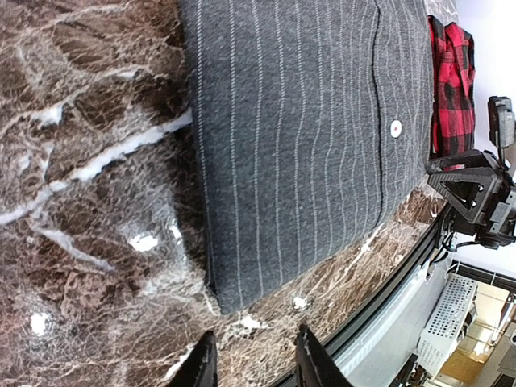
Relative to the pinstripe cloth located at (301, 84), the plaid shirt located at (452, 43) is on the right in the image.
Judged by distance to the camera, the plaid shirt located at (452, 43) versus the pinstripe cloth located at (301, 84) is farther.
